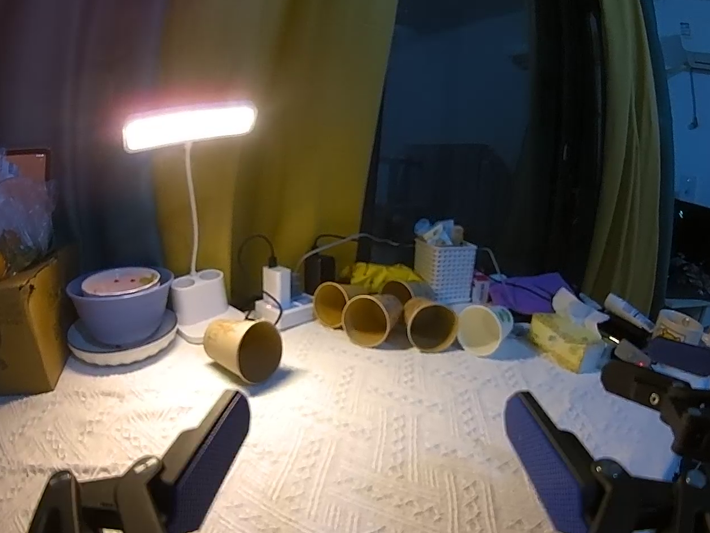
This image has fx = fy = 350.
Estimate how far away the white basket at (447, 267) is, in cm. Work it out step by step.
Real size ≈ 12.0 cm
Edge pixels: (414, 269), (473, 274)
Size in pixels = sqrt((473 - 414)^2 + (274 - 269)^2) = 59 px
Depth = focal length * real size / size in pixels = 350 * 12.0 / 59 = 71.2 cm
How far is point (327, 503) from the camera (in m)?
0.232
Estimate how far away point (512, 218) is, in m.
1.240
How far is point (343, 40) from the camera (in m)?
0.445
